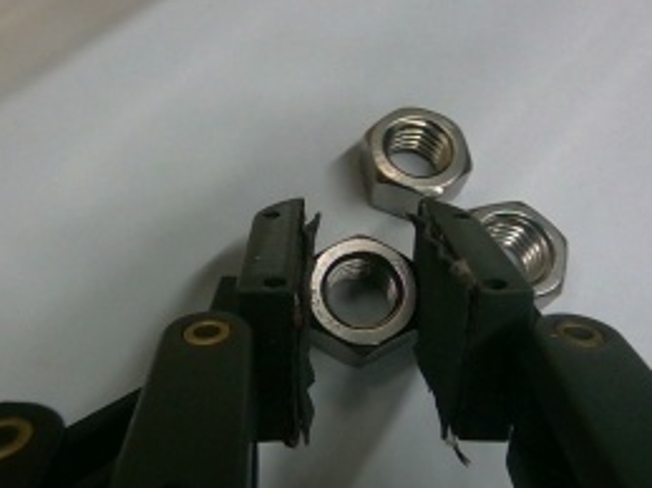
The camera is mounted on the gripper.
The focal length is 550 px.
Where in the image do you see the table, and how far from the camera (in inches)?
=> x=91, y=179, 5 in
Say the depth of the steel nut @ x=358, y=298. I need it in inches. No need to be exact. Answer in a sentence.
=> As far as I can tell, the steel nut @ x=358, y=298 is 4 in from the camera.
As seen in the photo, which lies farther from the camera: the spot at x=474, y=237 or the spot at x=426, y=438? Answer in a sentence.
=> As for the spot at x=474, y=237 and the spot at x=426, y=438, the farther away is the spot at x=426, y=438.
